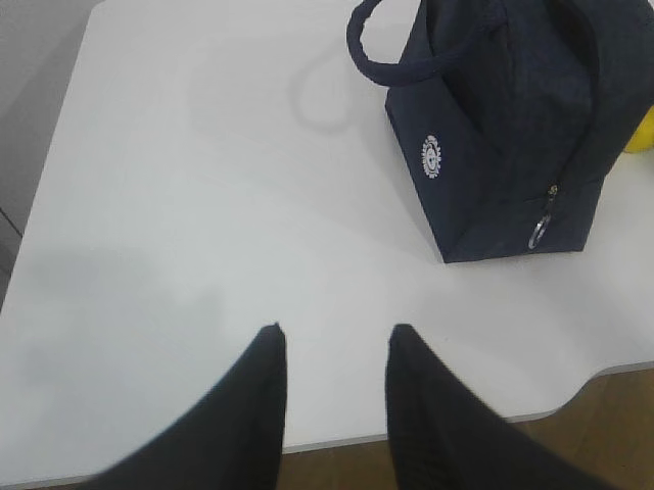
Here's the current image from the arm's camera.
Prompt: Where along the depth axis is the point at column 554, row 248, counting from the camera?
Response: 42.2 centimeters

Prompt: Do you think the point at column 147, row 56 or the point at column 384, row 406 is closer to the camera?
Response: The point at column 384, row 406

Prompt: Report the point-to-point distance between the point at column 554, row 248 and the lunch bag at column 511, row 124.
Response: 14.7 centimeters

Prompt: Is the lunch bag at column 511, row 124 located more distant from the camera compared to the point at column 213, row 334? Return a boolean.
Response: False

Prompt: Quick one: depth of the point at column 22, row 49?
Response: 68.7 centimeters

Prompt: distance the point at column 147, row 56 and the point at column 22, row 49
Response: 22.3 centimeters

Prompt: Tell me the distance between the camera and the point at column 551, row 218.
Response: 38.7 centimeters

Prompt: what is distance of the point at column 398, row 314 to the camera
Response: 39.8 centimeters

